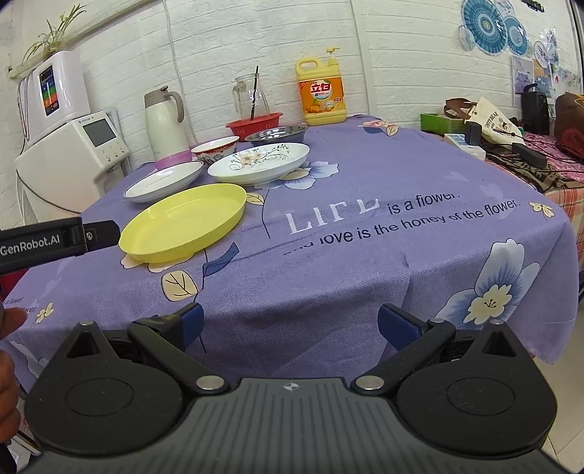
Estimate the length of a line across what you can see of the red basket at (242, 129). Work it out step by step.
Physical size ~ 14.4 cm
Edge pixels: (232, 132), (279, 122)
Size in pixels = sqrt((279 - 232)**2 + (132 - 122)**2) = 48 px
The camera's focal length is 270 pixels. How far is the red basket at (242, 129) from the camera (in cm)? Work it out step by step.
Distance from the camera = focal length * physical size / size in pixels = 270 * 14.4 / 48 = 81.0 cm
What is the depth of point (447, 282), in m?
0.195
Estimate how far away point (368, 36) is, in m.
0.761
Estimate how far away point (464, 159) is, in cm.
37.6
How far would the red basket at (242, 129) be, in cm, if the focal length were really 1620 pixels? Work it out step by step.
Distance from the camera = focal length * physical size / size in pixels = 1620 * 14.4 / 48 = 486.0 cm
